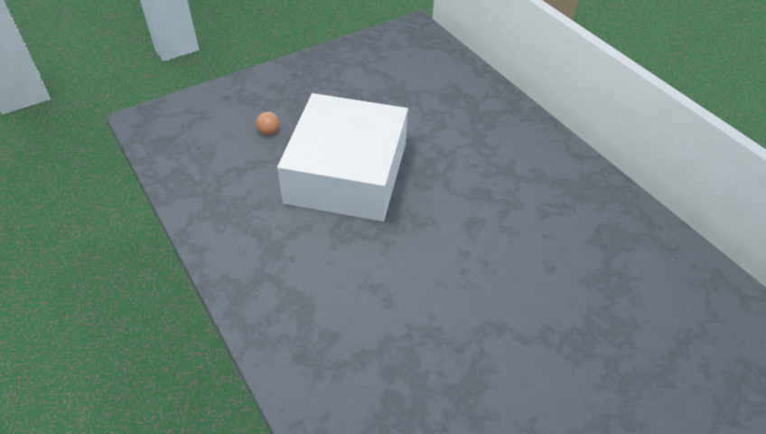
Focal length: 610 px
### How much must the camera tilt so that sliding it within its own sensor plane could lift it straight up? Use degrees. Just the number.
49

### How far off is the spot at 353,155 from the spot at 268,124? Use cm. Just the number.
20

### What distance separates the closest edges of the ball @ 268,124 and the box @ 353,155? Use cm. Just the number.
6

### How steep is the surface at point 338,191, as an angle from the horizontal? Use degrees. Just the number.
90

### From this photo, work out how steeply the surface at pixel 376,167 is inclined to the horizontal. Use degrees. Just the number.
0

